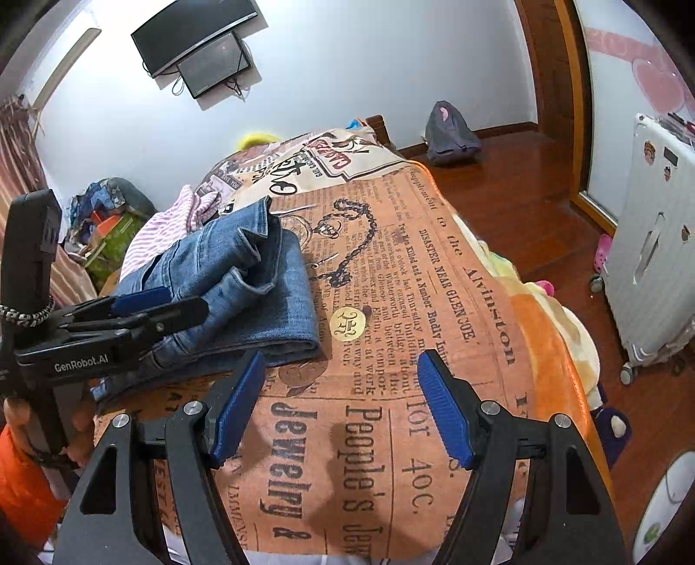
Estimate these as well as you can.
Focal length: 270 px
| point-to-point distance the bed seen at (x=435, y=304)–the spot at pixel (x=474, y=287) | 1.8 inches |
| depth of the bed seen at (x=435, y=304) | 9.3 inches |
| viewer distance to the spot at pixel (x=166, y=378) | 7.6 inches |
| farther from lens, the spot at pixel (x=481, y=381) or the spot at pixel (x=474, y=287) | The spot at pixel (x=474, y=287) |
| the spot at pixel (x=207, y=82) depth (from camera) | 42.4 inches |
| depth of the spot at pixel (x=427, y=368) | 4.0 inches |
